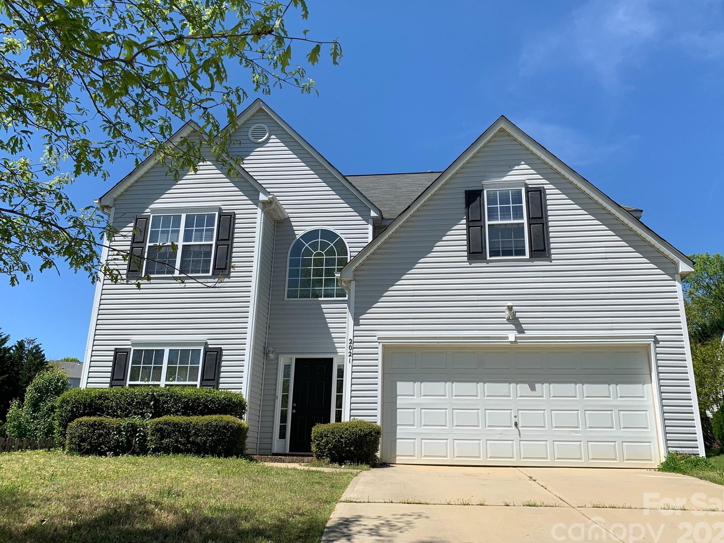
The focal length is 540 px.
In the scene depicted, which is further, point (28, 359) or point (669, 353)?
point (28, 359)

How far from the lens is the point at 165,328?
45.0ft

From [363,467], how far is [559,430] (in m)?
4.12

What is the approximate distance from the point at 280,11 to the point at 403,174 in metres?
13.1

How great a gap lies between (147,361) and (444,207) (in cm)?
820

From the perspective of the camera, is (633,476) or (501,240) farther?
(501,240)

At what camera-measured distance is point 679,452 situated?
35.1ft

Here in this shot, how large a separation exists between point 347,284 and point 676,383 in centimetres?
725

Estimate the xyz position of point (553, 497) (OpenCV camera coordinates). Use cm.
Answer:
(256, 302, 727)

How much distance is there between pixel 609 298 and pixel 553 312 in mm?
1238

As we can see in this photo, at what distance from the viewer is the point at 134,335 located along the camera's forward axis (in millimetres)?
13773

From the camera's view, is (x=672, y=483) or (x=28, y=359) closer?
(x=672, y=483)

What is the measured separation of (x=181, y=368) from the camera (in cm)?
1338

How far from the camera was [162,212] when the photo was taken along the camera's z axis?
14497mm

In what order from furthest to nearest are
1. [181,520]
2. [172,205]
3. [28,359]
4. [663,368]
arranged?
1. [28,359]
2. [172,205]
3. [663,368]
4. [181,520]

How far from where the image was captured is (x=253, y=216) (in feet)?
46.4

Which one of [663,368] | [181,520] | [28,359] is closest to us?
[181,520]

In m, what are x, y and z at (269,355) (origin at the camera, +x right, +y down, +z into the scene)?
(-2.36, 2.14, 14.01)

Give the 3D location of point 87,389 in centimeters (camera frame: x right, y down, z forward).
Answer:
(-618, 266, 1236)

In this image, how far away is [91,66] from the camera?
5344mm

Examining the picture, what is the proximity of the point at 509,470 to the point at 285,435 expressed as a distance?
5659mm

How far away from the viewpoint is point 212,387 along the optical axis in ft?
42.6

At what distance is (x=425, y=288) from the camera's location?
12285mm
